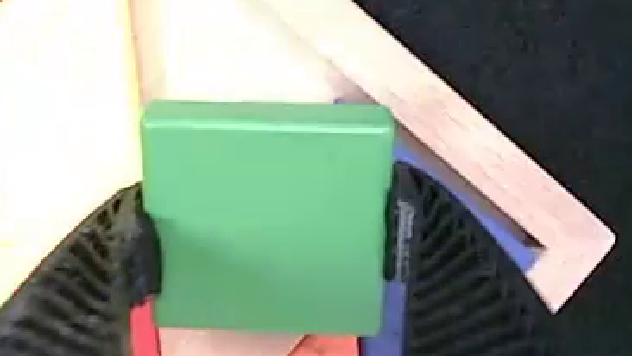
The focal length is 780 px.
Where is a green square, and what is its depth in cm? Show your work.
Pixel: (266, 194)
Opposite edges: (151, 215), (385, 220)
Size in the image = √((385 - 151)² + (220 - 215)²) = 234 px
Real size ≈ 3.6 cm
Depth = focal length · real size / size in the image = 780 · 3.6 / 234 = 12.0 cm
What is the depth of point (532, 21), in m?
0.15
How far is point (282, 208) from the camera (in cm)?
12.0
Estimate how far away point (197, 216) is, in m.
0.12
